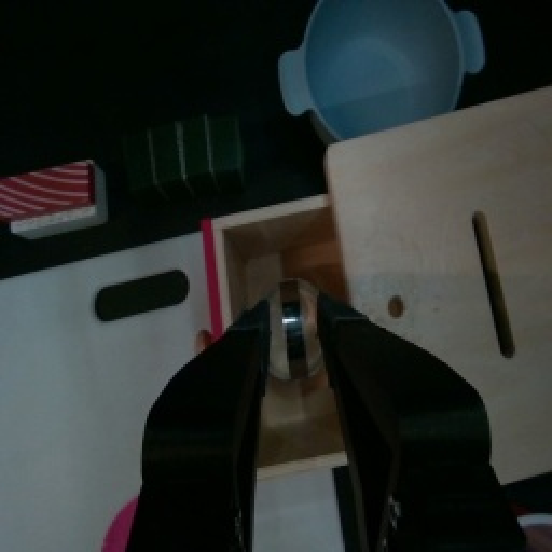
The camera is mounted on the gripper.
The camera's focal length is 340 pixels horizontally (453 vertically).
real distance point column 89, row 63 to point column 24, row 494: 29.0 centimetres.
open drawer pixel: column 264, row 255
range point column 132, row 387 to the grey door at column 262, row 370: Not in frame.
